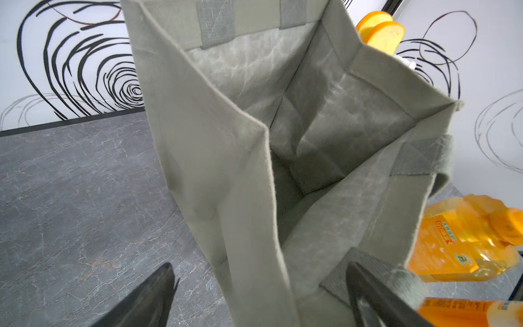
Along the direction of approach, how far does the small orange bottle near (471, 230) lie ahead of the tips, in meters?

0.10 m.

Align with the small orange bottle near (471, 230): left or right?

Right.

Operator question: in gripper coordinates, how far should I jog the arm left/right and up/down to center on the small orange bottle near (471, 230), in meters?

0.26 m right / 0.08 m down.

